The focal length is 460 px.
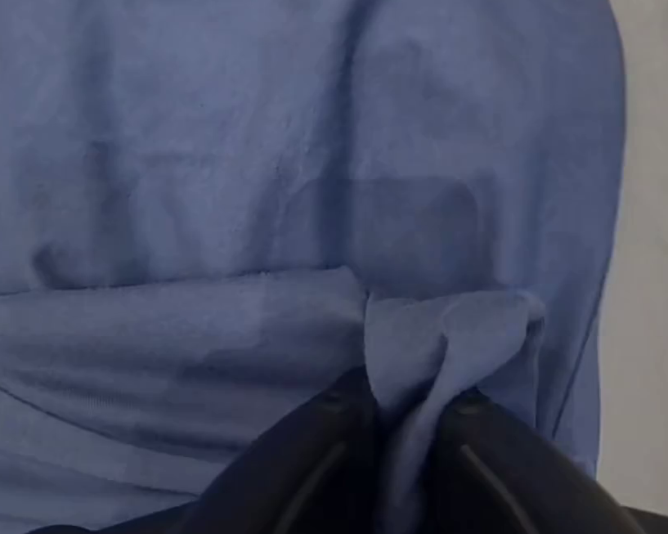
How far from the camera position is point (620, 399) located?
11.3 centimetres

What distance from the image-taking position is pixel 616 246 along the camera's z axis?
12.1cm

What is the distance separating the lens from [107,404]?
11.9cm

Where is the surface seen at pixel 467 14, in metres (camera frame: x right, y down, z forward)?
(0.041, -0.079, 0.128)

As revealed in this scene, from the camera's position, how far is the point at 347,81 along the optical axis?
12.7cm

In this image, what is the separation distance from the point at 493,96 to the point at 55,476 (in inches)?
6.90

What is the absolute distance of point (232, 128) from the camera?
0.129 meters

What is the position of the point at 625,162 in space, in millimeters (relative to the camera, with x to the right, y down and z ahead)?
(92, -31, 125)

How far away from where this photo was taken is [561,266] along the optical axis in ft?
0.383

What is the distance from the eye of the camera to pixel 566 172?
0.396 feet

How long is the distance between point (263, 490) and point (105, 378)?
6.8cm

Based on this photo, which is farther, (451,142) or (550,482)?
(451,142)

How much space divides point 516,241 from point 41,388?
0.468ft

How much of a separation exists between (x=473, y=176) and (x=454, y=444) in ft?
0.232

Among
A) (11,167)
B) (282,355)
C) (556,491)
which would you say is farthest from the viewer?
(11,167)

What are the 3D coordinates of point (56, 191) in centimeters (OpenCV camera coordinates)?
(-8.9, -2.0, 13.1)

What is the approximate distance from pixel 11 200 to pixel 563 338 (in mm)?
173

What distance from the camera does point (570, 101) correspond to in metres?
0.123

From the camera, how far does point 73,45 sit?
13.9cm

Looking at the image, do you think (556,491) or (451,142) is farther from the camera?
(451,142)

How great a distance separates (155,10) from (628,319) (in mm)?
183

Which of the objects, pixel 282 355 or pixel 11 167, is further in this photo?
pixel 11 167

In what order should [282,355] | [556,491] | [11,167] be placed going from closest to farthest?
[556,491] → [282,355] → [11,167]
